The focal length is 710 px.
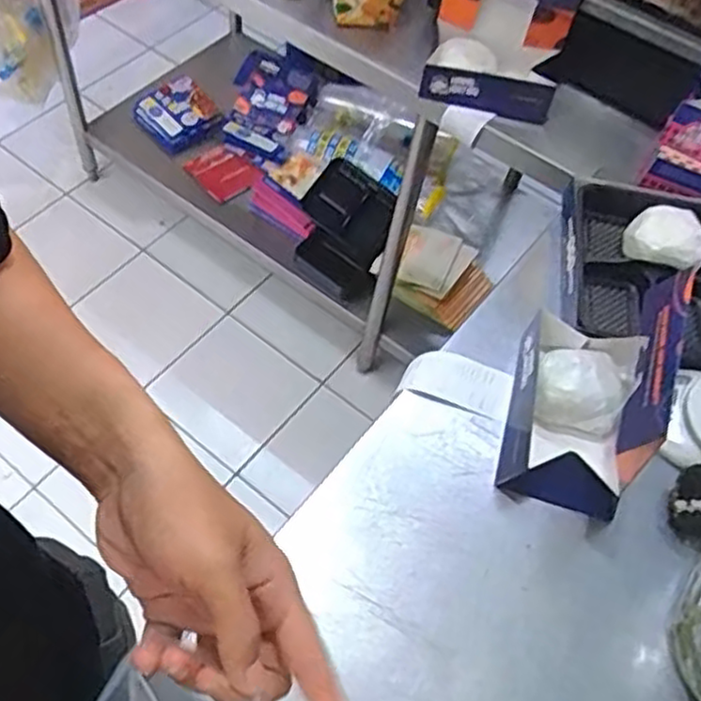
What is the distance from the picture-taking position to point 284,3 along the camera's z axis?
1092 mm

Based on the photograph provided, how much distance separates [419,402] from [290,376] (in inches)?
40.63

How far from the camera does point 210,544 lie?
13.13 inches

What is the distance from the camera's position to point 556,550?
64.6 cm

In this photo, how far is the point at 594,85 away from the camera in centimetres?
103.2

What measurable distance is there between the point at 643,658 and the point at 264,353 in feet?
4.085

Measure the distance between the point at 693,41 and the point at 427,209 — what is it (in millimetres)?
764

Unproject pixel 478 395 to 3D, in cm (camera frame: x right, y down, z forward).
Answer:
(12.6, 4.4, 71.2)

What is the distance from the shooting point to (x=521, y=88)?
94.4 centimetres

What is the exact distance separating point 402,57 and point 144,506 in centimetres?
86.4

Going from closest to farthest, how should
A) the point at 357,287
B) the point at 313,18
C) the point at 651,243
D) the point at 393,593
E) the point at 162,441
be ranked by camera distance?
1. the point at 162,441
2. the point at 393,593
3. the point at 651,243
4. the point at 313,18
5. the point at 357,287

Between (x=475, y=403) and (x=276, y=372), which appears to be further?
(x=276, y=372)

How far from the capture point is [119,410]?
0.369 m

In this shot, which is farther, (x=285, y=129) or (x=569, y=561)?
(x=285, y=129)

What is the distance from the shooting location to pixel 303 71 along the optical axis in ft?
5.982

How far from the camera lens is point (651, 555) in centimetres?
65.9

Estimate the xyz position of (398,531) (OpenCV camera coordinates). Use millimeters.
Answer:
(43, 162, 640)

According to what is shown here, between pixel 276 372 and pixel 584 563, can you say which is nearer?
pixel 584 563

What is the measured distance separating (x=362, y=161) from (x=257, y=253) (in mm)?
320

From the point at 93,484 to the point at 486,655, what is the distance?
1.272 ft

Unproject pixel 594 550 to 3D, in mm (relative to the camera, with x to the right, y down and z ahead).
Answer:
(217, 179, 651)

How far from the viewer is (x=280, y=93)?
71.86 inches

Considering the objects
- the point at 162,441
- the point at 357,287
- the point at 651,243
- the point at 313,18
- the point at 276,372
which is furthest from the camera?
the point at 276,372
